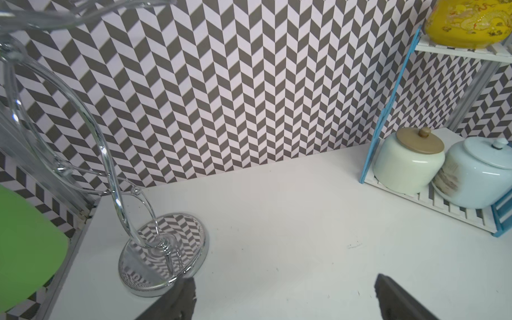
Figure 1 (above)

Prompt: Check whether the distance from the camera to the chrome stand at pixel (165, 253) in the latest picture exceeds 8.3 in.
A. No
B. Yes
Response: B.

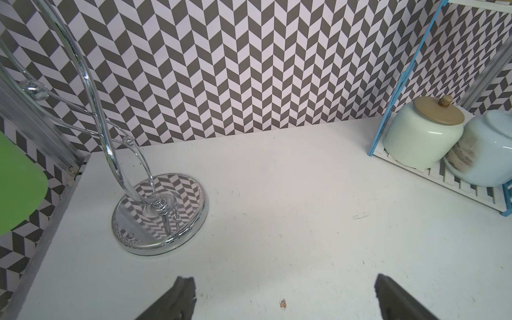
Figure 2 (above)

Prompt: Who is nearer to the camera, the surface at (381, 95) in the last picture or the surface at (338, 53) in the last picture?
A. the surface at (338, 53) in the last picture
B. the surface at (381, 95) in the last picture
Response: A.

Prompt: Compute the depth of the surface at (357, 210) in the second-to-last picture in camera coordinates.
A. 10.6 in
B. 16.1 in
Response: B.

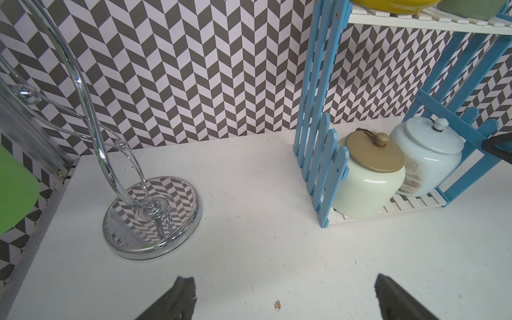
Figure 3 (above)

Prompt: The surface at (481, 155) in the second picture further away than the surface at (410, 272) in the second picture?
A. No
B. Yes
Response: B.

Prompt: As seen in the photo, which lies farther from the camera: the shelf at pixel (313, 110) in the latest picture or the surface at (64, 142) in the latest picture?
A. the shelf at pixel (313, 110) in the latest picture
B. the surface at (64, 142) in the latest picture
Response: B.

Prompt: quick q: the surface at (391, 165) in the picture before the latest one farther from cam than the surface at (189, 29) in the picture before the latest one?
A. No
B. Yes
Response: B.

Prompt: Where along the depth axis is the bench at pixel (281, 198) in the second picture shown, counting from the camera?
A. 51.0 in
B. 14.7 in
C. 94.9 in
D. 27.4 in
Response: B.

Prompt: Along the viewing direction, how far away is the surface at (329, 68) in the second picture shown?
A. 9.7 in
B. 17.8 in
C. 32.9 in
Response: B.

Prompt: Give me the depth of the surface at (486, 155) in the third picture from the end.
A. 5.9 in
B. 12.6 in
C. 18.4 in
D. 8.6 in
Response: B.

